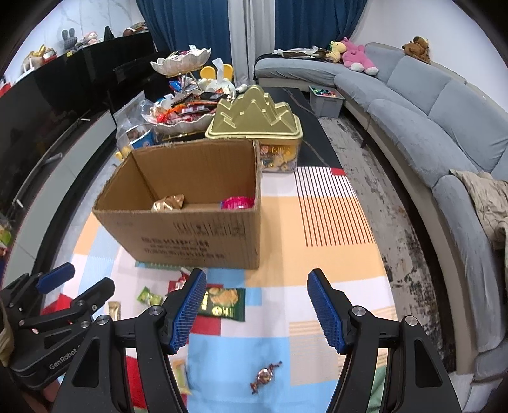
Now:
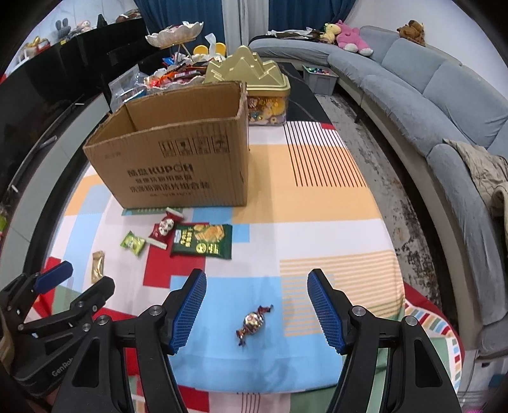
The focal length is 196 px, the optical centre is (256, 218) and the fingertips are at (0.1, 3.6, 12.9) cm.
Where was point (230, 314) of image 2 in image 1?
[244, 370]
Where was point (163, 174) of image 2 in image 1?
[178, 245]
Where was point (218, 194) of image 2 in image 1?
[233, 263]
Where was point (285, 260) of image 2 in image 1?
[294, 322]
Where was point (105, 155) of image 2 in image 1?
[117, 222]
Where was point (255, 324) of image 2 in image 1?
[266, 378]
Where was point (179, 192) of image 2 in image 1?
[194, 258]
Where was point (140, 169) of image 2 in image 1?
[154, 239]
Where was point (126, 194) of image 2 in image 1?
[140, 252]
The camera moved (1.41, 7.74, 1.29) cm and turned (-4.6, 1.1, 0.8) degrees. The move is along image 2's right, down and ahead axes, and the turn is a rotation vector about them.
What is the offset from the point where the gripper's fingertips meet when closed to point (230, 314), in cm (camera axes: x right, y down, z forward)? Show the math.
In image 1: (244, 370)
Lens distortion: too large to triangulate
Depth ≈ 22.6 cm
Right of the camera ≈ -3.3 cm
Down from the camera ≈ 12.1 cm
Offset = (right, down, depth) - fingertips = (-3.3, 12.1, 22.6) - (0.1, 3.6, 12.9) = (-3.4, 8.5, 9.7) cm
Between the fingers? no
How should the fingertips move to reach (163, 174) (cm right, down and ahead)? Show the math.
In image 1: (178, 245)
Lens distortion: too large to triangulate
Depth ≈ 23.8 cm
Right of the camera ≈ -12.6 cm
Down from the camera ≈ -6.0 cm
Offset = (right, down, depth) - fingertips = (-12.6, -6.0, 23.8) - (0.1, 3.6, 12.9) = (-12.7, -9.6, 10.9) cm
Between the fingers? no
